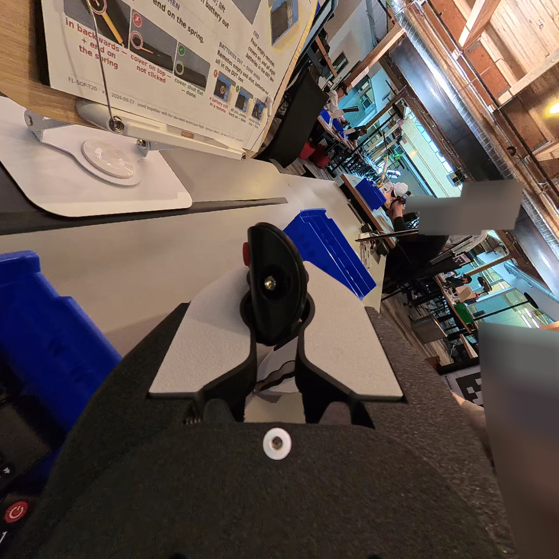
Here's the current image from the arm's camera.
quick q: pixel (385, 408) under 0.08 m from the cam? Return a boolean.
True
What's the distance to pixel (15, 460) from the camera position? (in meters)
Pixel (15, 460) sits about 0.147 m away.
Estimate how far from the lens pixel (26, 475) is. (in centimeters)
Roughly 15.7 cm from the viewpoint.
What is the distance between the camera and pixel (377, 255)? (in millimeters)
Estimated at 1705 mm.
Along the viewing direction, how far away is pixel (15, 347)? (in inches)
It's about 6.5 in away.
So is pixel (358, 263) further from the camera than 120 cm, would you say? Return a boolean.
False
